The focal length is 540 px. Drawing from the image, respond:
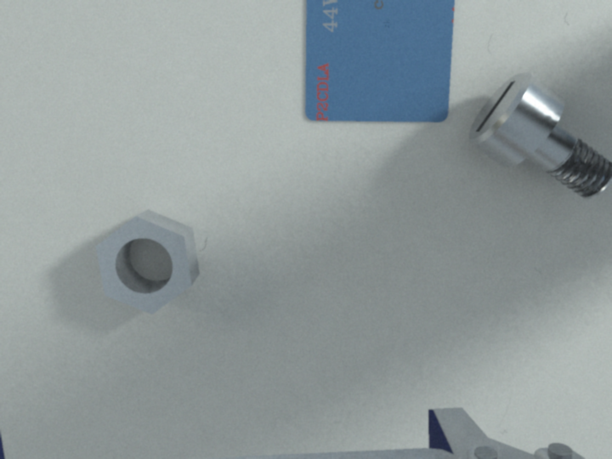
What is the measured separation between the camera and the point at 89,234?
211mm

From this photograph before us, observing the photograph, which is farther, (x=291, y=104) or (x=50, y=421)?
(x=50, y=421)

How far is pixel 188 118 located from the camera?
0.667 ft

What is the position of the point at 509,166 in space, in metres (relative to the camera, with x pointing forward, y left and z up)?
(0.189, -0.071, 0.022)

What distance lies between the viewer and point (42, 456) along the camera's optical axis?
0.747 feet

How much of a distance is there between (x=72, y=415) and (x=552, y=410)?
20.1 centimetres

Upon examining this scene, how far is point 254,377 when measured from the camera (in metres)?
0.22

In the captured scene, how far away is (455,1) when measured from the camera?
198mm

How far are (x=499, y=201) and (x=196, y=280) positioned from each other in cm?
12.3

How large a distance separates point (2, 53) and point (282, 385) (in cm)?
16.6

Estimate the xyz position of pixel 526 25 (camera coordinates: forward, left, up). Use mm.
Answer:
(200, -81, 76)

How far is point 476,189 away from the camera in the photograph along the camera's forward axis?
0.21 m

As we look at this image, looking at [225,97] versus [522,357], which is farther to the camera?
[522,357]

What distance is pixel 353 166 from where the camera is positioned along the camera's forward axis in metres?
0.21

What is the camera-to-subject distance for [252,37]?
0.20 m

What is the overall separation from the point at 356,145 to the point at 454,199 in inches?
1.72
